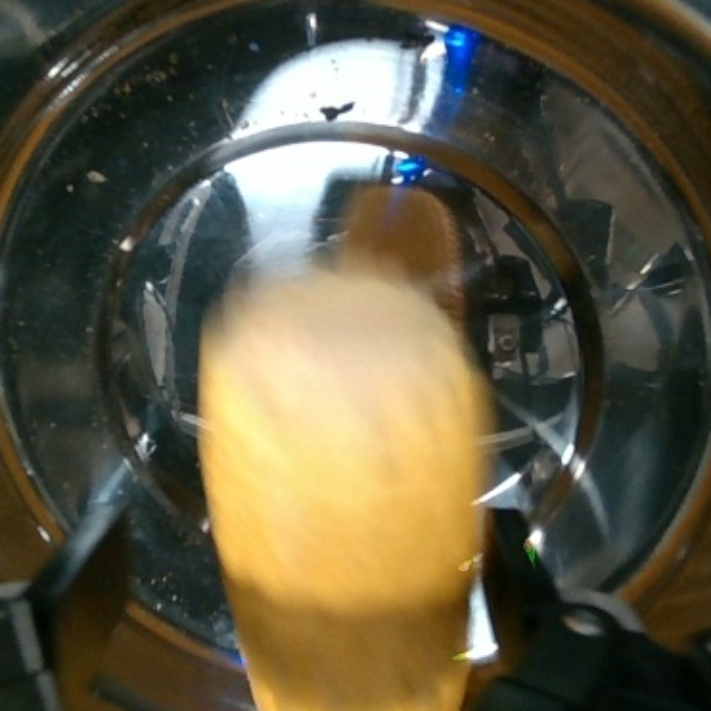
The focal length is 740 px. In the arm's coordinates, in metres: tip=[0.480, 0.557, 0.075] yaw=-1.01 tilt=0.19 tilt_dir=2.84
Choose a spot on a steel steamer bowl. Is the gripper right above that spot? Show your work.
Steel steamer bowl: pixel (81, 62)
Going straight down, the gripper lands at: (312, 537)
Error right in the image ≈ -0.065 m
Error up in the image ≈ 0.103 m
Image right, in the arm's axes = (cos(yaw), sin(yaw)) = (cos(-1.01), sin(-1.01)) = (0.532, -0.847)
Image up, in the arm's axes = (-sin(yaw), cos(yaw)) = (0.847, 0.532)
Move = error right × image right + error up × image up = -0.065 × (0.532, -0.847) + 0.103 × (0.847, 0.532) = (0.053, 0.110) m
New position = tip + move = (0.480, 0.557) + (0.053, 0.110) = (0.533, 0.667) m
Length of the move = √(0.053² + 0.110²) = 0.122 m
Lined up (within 0.02 m)? 0.122 ≥ 0.02, so no
